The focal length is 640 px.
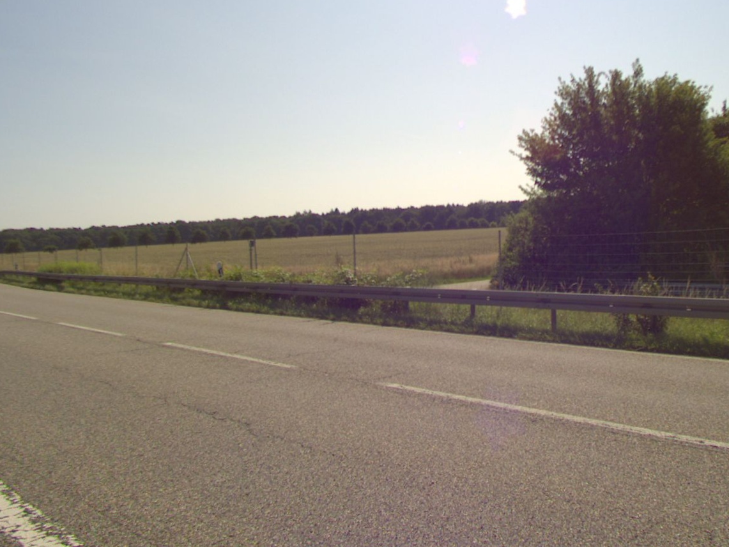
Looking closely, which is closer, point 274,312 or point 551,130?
point 274,312

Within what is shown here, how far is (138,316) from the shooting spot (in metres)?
18.8

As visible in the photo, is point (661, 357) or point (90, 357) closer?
point (661, 357)

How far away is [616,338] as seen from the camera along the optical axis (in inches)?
393

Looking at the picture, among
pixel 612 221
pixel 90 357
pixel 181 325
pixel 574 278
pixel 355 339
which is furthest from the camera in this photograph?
pixel 612 221

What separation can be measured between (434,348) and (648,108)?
470 inches

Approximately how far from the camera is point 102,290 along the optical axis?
98.3 ft

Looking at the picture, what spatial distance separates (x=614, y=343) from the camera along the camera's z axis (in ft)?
32.2

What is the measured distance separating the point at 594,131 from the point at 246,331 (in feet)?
42.5

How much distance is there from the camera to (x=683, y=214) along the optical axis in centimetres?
2007

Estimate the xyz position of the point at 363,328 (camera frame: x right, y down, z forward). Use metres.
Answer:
(0.01, 1.14, 13.88)

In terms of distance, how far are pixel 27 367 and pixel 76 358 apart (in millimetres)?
848

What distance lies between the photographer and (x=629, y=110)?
1912 centimetres

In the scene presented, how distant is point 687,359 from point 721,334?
108 cm

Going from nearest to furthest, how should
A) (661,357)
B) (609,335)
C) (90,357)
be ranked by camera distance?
(661,357), (609,335), (90,357)

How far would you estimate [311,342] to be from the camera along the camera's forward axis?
11.8 metres

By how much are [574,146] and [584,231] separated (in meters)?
3.16

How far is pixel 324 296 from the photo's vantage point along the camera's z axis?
1644cm

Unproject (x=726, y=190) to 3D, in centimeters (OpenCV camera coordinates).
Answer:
(1058, -235, 1744)

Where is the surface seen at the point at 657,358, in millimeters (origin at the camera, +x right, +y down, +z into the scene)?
(4231, 1208, 8828)

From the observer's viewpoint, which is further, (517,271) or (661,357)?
(517,271)

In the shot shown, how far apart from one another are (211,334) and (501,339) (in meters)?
6.02

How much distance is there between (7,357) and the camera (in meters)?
11.1
